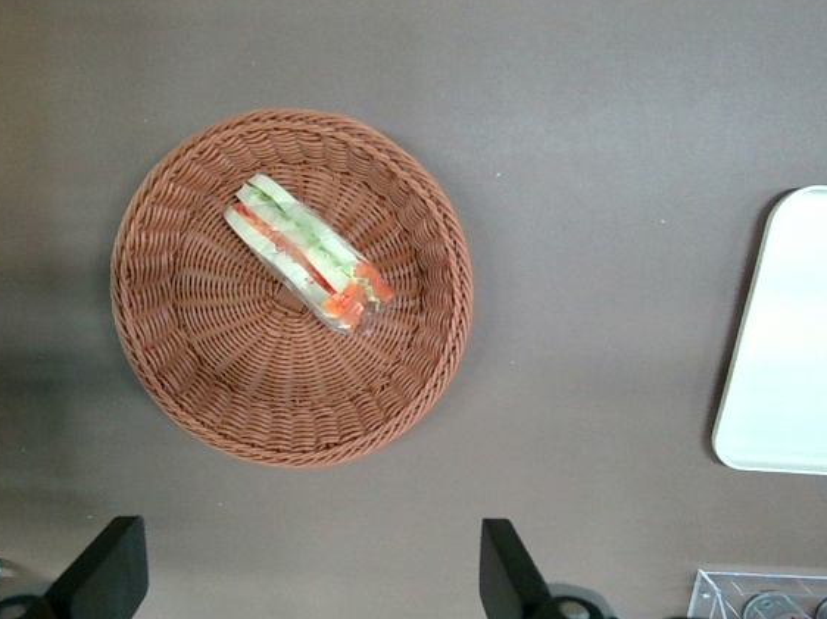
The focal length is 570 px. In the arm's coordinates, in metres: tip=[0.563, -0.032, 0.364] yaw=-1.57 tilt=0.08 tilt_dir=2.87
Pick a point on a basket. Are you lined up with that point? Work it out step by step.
Basket: pixel (180, 353)
Going straight down, the gripper lands at: (348, 333)
Error right in the picture ≈ -0.153 m
Error up in the picture ≈ -0.037 m
Picture right, in the arm's axes = (cos(yaw), sin(yaw)) = (cos(-1.57), sin(-1.57)) = (0.001, -1.000)
Picture up, in the arm's axes = (-sin(yaw), cos(yaw)) = (1.000, 0.001)
Move = error right × picture right + error up × picture up = -0.153 × (0.001, -1.000) + (-0.037) × (1.000, 0.001) = (-0.037, 0.153) m
New position = tip + move = (0.563, -0.032) + (-0.037, 0.153) = (0.526, 0.121) m
Length of the move = √((-0.037)² + 0.153²) = 0.157 m
Lined up (within 0.02 m)? 0.157 ≥ 0.02, so no
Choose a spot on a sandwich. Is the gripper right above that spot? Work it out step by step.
Sandwich: pixel (308, 255)
Going straight down, the gripper lands at: (348, 333)
Error right in the picture ≈ -0.027 m
Error up in the picture ≈ 0.055 m
Picture right, in the arm's axes = (cos(yaw), sin(yaw)) = (cos(-1.57), sin(-1.57)) = (0.001, -1.000)
Picture up, in the arm's axes = (-sin(yaw), cos(yaw)) = (1.000, 0.001)
Move = error right × picture right + error up × picture up = -0.027 × (0.001, -1.000) + 0.055 × (1.000, 0.001) = (0.055, 0.027) m
New position = tip + move = (0.563, -0.032) + (0.055, 0.027) = (0.618, -0.005) m
Length of the move = √(0.055² + 0.027²) = 0.061 m
Lined up (within 0.02 m)? 0.061 ≥ 0.02, so no
